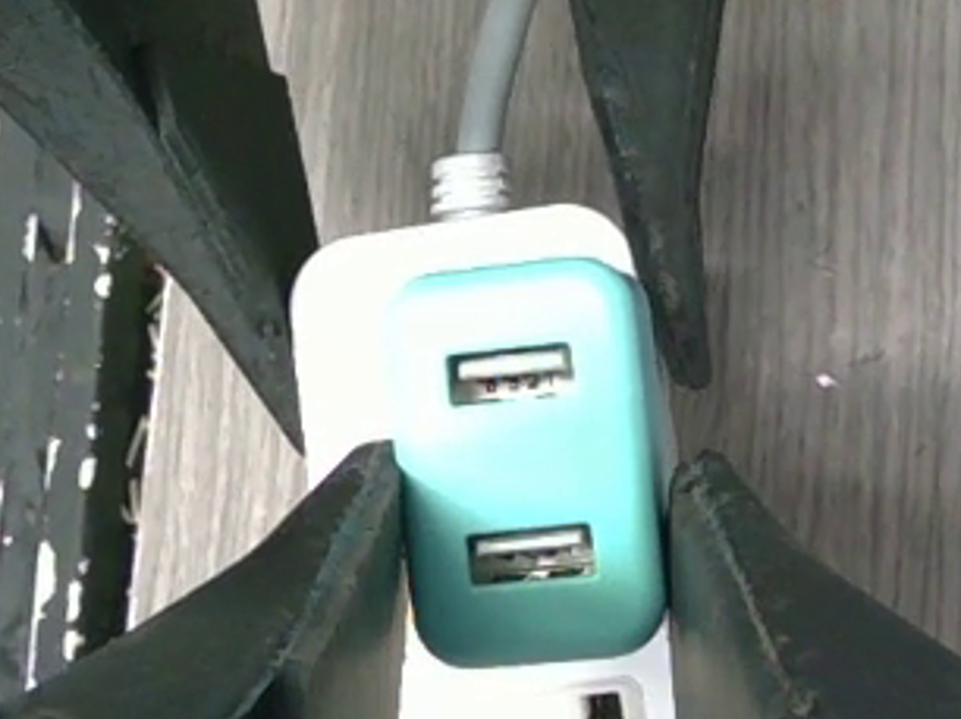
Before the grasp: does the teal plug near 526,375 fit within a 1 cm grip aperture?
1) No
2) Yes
1
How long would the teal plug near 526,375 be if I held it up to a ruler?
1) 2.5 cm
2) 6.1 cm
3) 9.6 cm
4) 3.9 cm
4
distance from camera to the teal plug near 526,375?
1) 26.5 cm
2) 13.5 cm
2
